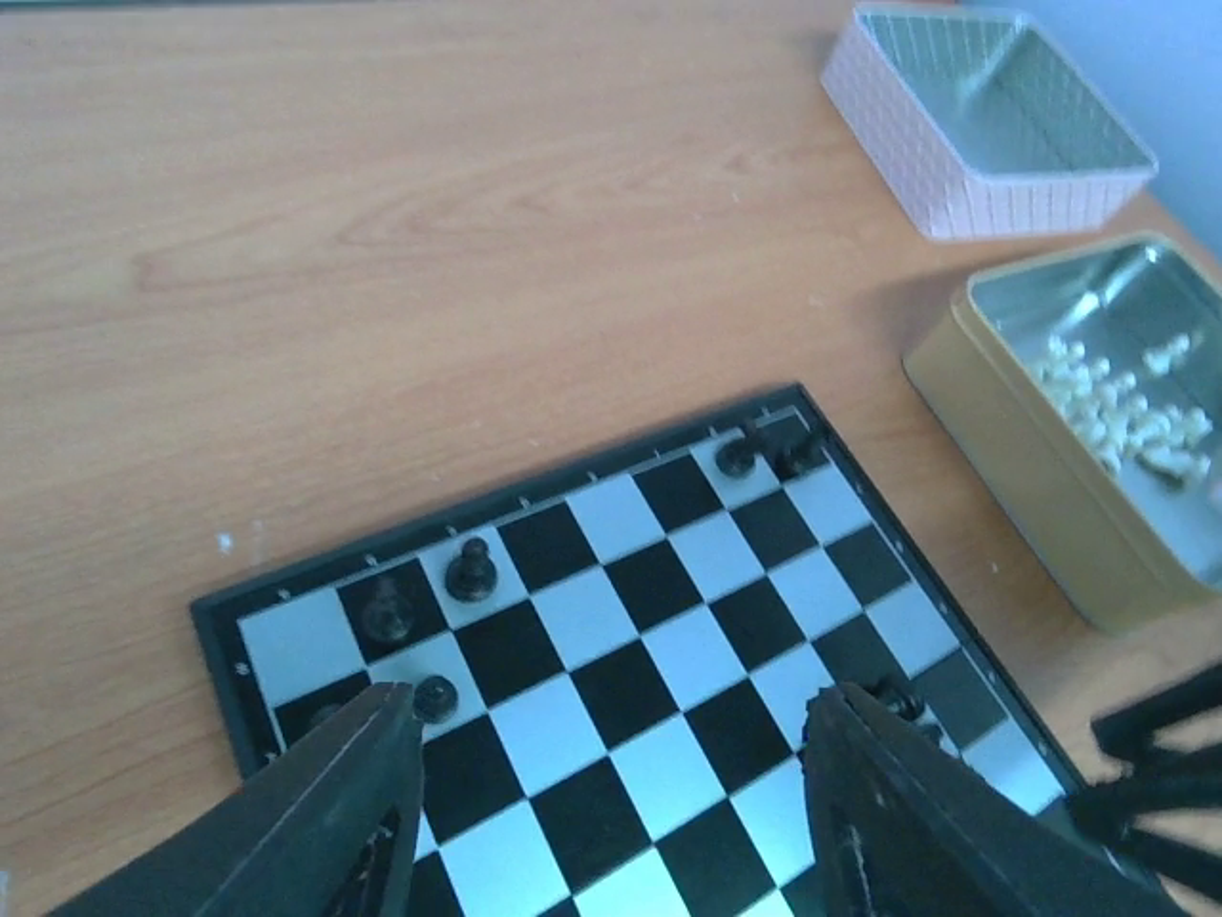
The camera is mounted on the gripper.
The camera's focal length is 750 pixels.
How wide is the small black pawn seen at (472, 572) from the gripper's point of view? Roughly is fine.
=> around 2 cm
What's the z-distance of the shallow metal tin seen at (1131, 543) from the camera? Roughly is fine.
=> around 33 cm
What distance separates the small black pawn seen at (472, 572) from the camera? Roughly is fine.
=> around 26 cm
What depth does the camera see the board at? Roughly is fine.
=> around 26 cm
